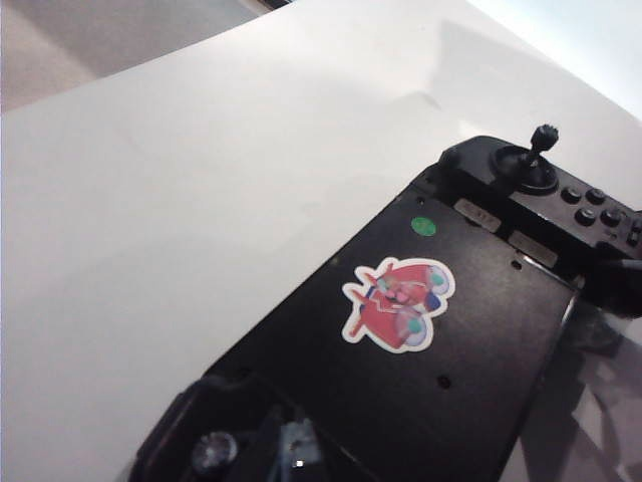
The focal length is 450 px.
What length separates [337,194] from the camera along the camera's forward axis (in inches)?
8.41

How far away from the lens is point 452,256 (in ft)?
0.571

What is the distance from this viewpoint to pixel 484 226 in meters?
0.189

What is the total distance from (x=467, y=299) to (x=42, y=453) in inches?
5.42

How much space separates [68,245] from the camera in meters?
0.159

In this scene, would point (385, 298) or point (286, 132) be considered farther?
point (286, 132)

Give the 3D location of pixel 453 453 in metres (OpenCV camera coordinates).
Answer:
(0.034, 0.058, 0.126)

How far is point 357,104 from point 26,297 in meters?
0.186

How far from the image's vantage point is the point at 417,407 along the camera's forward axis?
0.434ft

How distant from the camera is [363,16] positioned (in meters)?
0.318

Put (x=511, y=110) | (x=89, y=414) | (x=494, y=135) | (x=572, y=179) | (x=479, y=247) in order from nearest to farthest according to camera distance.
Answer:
(x=89, y=414) → (x=479, y=247) → (x=572, y=179) → (x=494, y=135) → (x=511, y=110)

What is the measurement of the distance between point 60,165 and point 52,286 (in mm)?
54

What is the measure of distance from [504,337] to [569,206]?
0.243ft

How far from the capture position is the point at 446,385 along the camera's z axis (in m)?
0.139

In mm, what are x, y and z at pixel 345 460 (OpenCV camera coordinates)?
(4, 56, 117)

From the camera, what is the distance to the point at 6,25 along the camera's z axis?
1174 mm

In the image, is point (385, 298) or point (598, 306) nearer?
point (385, 298)

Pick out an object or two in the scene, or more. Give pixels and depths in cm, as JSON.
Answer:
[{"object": "cartoon sticker", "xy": [396, 304], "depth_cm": 15.4}]
